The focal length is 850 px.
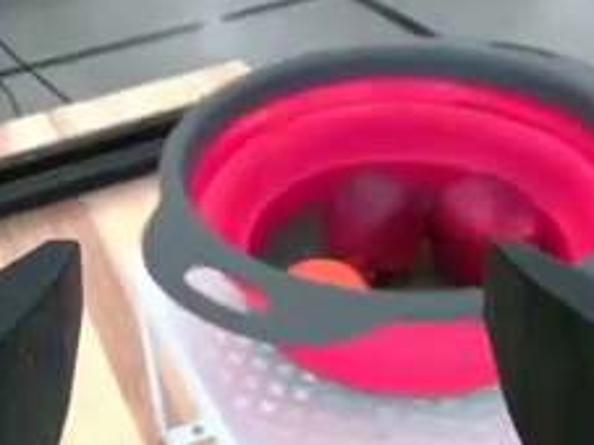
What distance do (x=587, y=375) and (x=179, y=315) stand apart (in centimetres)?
32.7

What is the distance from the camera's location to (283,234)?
42.4 centimetres

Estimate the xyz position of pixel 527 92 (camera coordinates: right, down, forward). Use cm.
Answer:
(10.9, -6.3, 41.4)

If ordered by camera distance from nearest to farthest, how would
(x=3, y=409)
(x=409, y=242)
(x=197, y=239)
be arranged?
(x=3, y=409) → (x=197, y=239) → (x=409, y=242)

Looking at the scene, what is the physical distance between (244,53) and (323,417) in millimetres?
2709

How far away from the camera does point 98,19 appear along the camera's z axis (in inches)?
131.13

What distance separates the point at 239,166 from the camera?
1.331 ft

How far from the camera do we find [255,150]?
415mm

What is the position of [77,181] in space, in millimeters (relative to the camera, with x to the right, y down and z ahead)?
(-197, -36, 739)

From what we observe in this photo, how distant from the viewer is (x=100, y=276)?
652 mm

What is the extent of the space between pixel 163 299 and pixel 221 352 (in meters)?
0.048

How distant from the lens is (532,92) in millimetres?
412

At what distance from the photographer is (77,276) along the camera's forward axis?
10.1cm

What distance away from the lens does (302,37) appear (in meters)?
3.069

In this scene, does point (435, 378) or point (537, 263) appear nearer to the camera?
point (537, 263)

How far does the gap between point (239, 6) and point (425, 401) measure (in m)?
3.141

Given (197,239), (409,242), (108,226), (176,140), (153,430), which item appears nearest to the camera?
(197,239)

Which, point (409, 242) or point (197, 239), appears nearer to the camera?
point (197, 239)

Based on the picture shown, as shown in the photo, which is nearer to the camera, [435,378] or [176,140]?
[435,378]

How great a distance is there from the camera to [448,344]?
0.311 m

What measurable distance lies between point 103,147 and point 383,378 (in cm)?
50.9

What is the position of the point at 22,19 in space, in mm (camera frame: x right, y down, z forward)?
(-1151, -843, 3374)

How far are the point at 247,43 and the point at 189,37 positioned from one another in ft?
0.776
